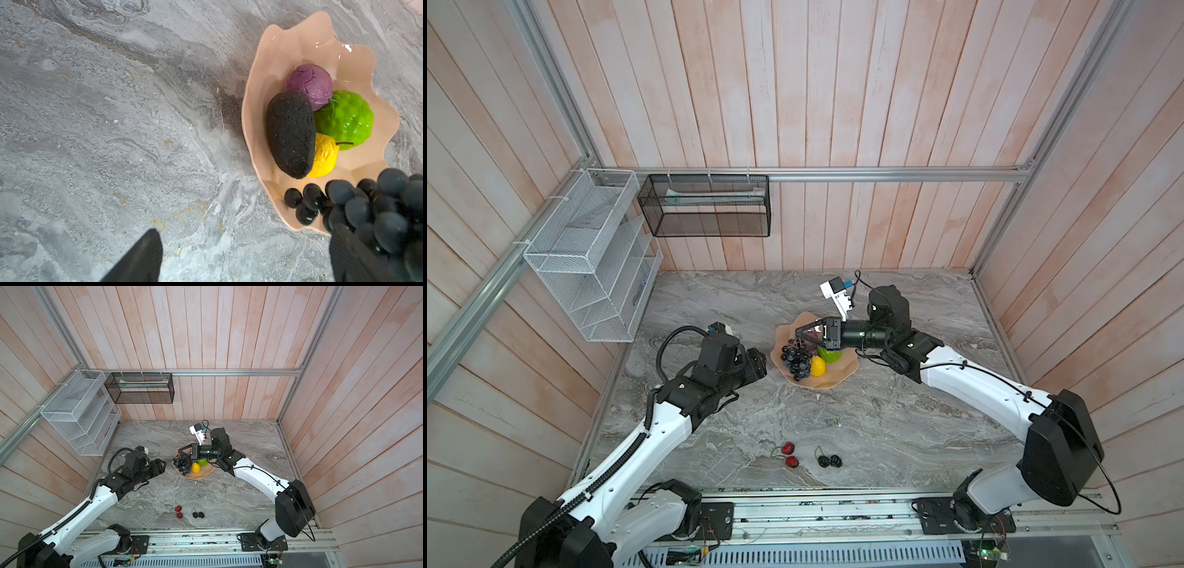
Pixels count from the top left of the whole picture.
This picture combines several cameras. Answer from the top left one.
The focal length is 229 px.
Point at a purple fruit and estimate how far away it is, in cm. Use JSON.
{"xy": [309, 84], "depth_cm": 27.7}
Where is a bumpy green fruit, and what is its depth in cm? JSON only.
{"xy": [346, 118], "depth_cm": 27.2}
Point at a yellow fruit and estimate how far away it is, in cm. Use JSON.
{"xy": [324, 156], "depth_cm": 26.1}
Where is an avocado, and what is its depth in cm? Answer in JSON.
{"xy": [291, 133], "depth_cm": 23.6}
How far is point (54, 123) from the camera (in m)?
0.196
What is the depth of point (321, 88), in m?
0.279
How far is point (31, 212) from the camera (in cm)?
17.9
